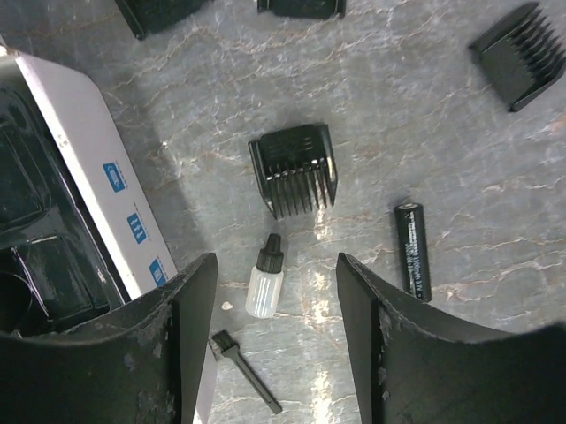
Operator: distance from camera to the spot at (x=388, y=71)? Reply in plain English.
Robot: The spot at (x=388, y=71) has a depth from the camera of 209 mm.
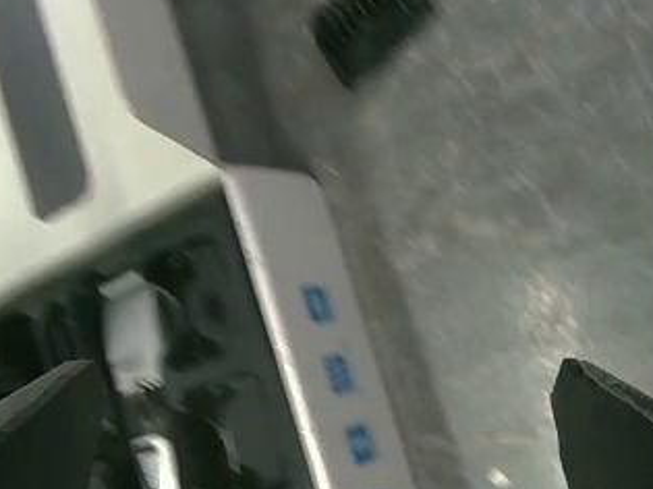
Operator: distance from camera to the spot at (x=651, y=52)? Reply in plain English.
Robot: The spot at (x=651, y=52) has a depth from the camera of 287 mm.
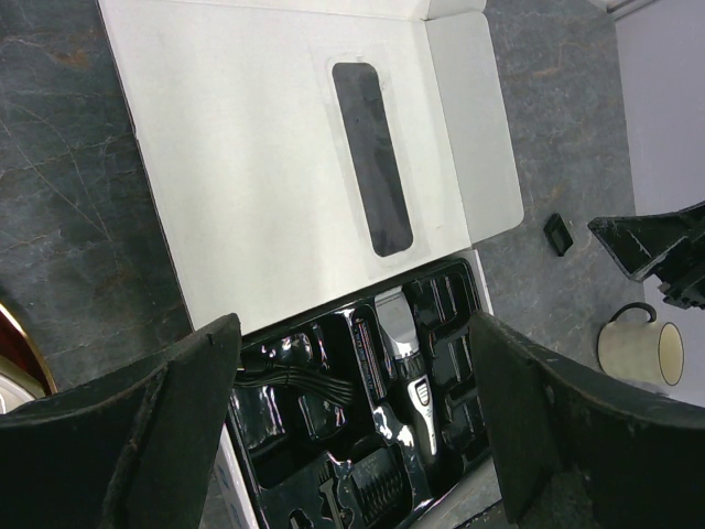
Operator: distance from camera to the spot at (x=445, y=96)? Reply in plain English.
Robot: The spot at (x=445, y=96) has a depth from the camera of 383 mm.
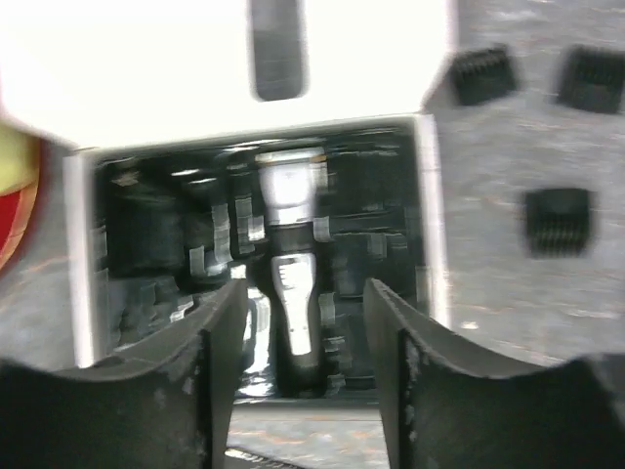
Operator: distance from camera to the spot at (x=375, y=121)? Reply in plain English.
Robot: The spot at (x=375, y=121) has a depth from the camera of 264 mm.
